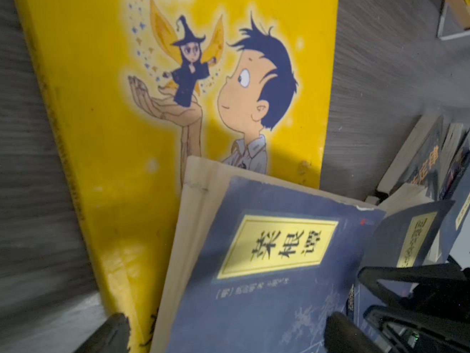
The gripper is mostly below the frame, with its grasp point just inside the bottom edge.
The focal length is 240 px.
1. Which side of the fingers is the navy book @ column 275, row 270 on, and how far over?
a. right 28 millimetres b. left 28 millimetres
a. right 28 millimetres
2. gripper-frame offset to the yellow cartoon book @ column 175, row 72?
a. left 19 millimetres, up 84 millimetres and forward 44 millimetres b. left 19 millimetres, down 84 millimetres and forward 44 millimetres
a. left 19 millimetres, up 84 millimetres and forward 44 millimetres
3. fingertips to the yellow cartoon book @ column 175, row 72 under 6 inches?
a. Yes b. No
a. Yes
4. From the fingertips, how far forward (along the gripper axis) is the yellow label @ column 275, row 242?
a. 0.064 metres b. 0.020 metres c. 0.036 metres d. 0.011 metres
c. 0.036 metres
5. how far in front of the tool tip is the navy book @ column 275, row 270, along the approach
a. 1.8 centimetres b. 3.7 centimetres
b. 3.7 centimetres
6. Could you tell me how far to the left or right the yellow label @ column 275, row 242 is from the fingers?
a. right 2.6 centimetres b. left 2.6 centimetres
a. right 2.6 centimetres
